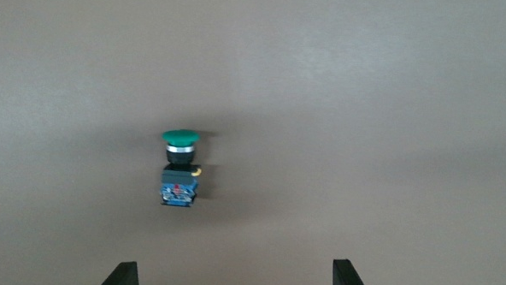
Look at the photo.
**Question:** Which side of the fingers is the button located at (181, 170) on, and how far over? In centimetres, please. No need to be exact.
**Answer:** 7 centimetres to the left

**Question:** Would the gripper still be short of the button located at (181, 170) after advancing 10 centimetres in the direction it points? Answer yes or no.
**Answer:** yes

